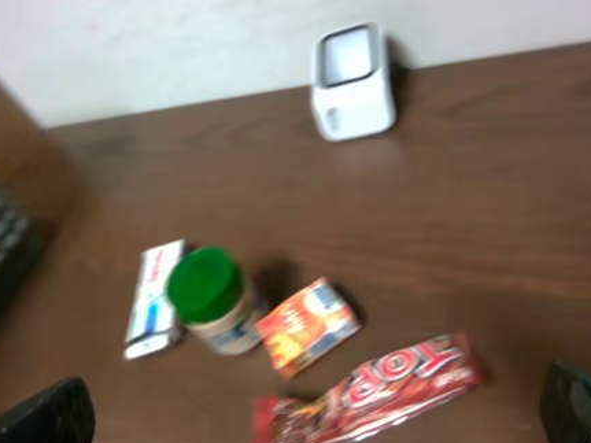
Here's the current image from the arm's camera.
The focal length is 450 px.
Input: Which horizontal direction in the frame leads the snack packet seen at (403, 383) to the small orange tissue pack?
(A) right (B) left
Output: B
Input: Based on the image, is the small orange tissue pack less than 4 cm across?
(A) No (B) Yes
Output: A
